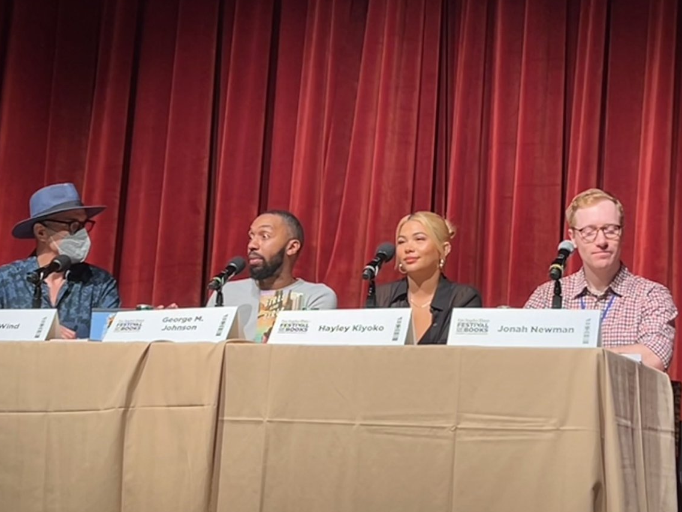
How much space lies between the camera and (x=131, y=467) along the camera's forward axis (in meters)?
2.47

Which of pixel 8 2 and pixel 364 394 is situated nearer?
pixel 364 394

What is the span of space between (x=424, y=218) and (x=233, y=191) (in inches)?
46.5

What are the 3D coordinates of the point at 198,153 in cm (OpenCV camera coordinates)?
(-65, -47, 467)

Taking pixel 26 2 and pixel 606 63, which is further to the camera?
pixel 26 2

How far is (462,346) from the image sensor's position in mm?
2266

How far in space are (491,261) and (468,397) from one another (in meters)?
1.84

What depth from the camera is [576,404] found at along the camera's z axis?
2.14m

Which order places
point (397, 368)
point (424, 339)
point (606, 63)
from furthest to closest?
point (606, 63) → point (424, 339) → point (397, 368)

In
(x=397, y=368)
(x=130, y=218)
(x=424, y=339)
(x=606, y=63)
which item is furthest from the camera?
(x=130, y=218)

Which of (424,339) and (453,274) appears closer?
(424,339)

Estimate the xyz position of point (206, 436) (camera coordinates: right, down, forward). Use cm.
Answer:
(-31, 42, 240)

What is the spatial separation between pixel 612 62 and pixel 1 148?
2.81 m

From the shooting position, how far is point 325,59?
448 cm

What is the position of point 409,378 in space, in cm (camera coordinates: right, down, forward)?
(15, 27, 229)

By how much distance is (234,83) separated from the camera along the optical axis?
182 inches

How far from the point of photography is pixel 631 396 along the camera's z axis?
90.1 inches

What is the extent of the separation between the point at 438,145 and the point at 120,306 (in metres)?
1.51

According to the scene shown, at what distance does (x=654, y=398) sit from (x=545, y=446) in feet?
1.55

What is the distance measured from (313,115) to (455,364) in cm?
236

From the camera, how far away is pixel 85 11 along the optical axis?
16.7 feet

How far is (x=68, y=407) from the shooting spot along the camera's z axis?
257 cm

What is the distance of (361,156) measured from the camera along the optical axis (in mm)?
4292
